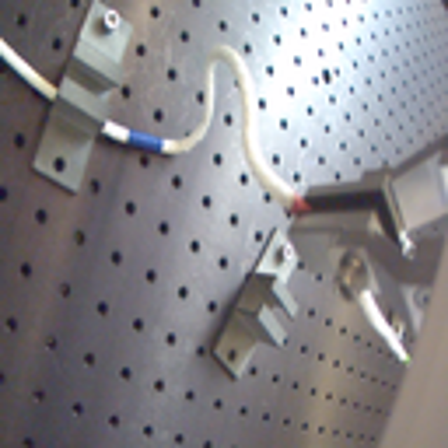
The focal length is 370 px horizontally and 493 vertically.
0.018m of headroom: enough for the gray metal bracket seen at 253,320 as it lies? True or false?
false
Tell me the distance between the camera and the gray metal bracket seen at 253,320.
around 0.252m
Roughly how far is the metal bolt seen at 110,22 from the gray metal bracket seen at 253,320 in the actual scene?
around 0.174m
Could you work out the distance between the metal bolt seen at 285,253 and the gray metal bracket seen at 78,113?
around 0.173m
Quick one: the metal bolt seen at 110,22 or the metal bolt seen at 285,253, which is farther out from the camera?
the metal bolt seen at 285,253
